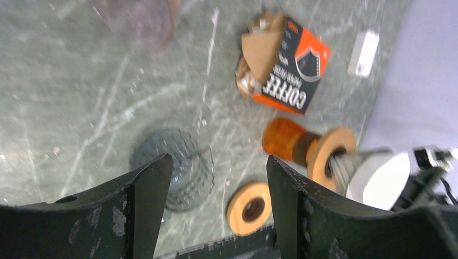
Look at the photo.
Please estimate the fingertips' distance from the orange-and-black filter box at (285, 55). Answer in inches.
11.1
